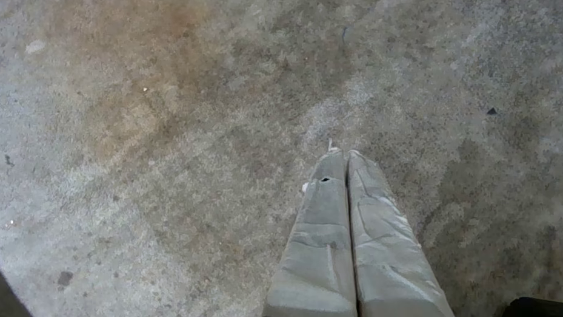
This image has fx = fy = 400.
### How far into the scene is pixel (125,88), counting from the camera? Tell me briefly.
Somewhere near 59.6 centimeters.

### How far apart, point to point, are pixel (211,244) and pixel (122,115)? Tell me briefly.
Straight line: 22.9 centimeters.

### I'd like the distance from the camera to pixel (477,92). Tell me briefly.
Roughly 57.6 centimeters from the viewpoint.

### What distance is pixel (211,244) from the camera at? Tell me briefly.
Around 57.2 centimeters.

